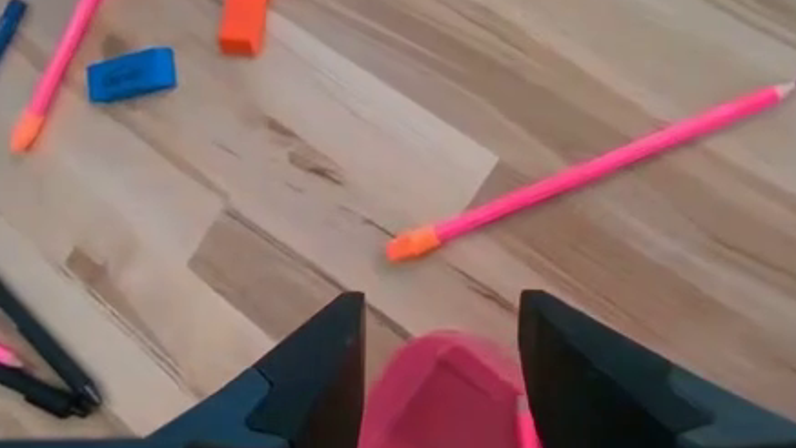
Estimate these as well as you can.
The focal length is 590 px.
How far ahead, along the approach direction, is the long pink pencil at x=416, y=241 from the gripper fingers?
approx. 14.7 centimeters

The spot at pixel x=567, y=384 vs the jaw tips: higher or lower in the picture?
lower

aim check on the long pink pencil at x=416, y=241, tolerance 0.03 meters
no

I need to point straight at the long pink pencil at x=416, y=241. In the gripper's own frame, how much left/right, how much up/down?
left by 0.1 centimeters; down by 4.8 centimeters

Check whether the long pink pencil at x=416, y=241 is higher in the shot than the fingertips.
yes

